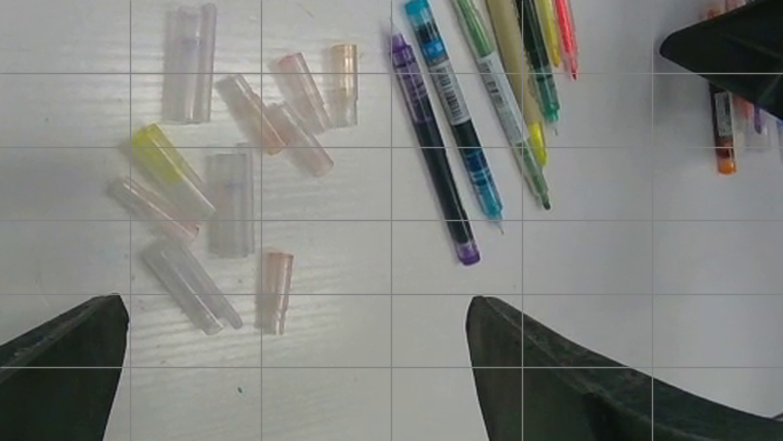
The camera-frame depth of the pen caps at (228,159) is 23.9 centimetres.
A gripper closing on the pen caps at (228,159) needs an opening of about 1.5 centimetres.
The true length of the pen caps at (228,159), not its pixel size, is 4.0 centimetres.
